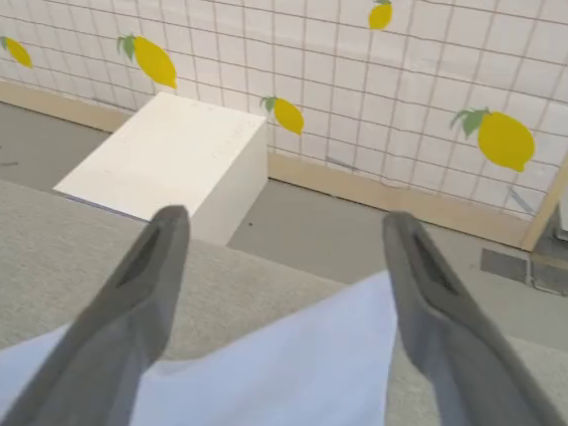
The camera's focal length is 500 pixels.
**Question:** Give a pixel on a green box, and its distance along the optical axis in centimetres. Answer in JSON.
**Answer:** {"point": null, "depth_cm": null}

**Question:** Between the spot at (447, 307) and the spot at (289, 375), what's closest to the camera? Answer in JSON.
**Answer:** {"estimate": "spot at (447, 307)"}

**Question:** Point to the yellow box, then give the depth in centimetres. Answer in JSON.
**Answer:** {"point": null, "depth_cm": null}

